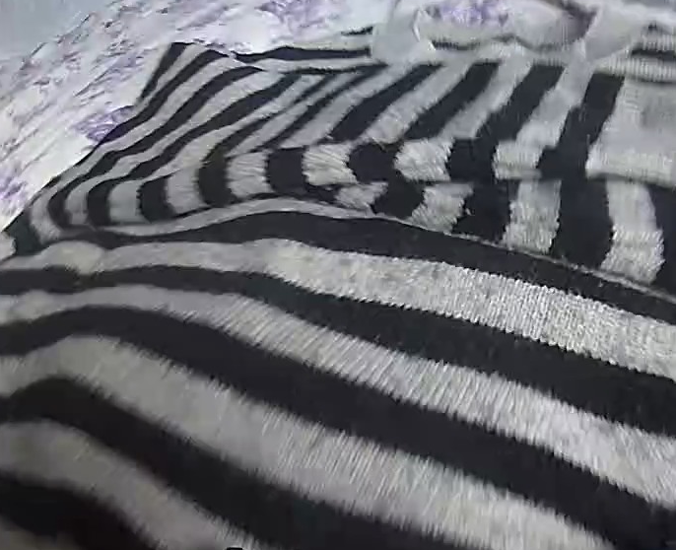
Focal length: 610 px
what's the real distance pixel column 48, row 40 to pixel column 665, row 489
In cm, please. Digits only.
93.7
Tell me how far into the scene pixel column 665, row 489 sits, measured from the camera. In cm, please. Digits only.
10.0
What's the depth to pixel column 48, row 40? In cm, please. Digits only.
78.5
Checking: how far is pixel column 446, row 129 from my camera right now? In cm, please. Digits only.
21.3
Pixel column 12, row 337 is how far from pixel column 177, row 137? In cm, please. Digits only.
12.2
